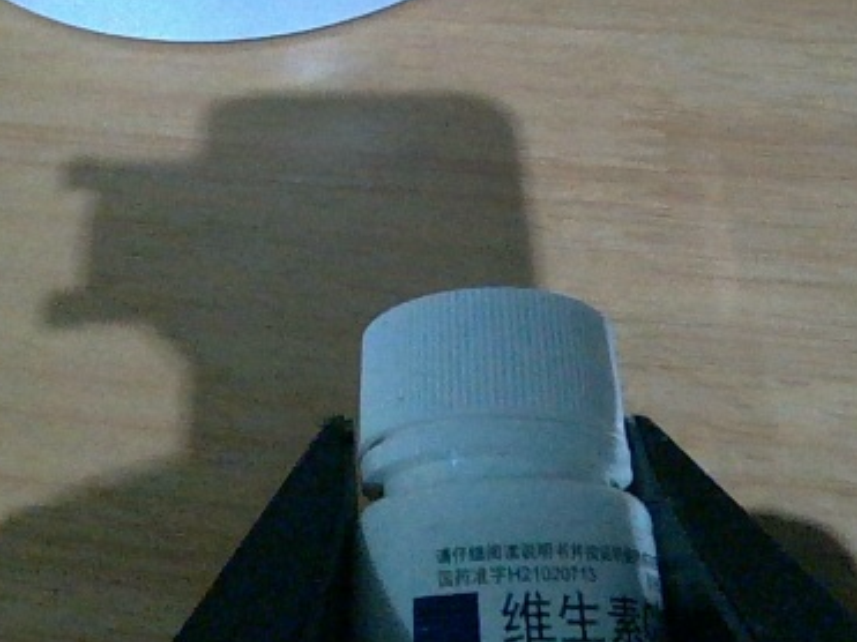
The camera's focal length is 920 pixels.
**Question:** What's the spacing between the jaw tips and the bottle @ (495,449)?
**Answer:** 18 mm.

